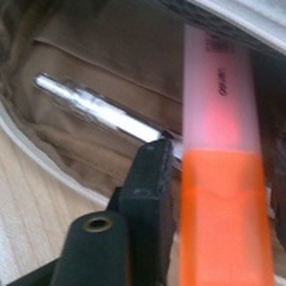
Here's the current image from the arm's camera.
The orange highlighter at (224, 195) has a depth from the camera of 8.0 centimetres.
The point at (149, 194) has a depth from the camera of 6.9 centimetres.
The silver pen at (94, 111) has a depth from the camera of 13.2 centimetres.
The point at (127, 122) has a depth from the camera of 12.8 centimetres.
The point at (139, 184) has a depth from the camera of 7.3 centimetres.
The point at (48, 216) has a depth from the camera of 13.7 centimetres.
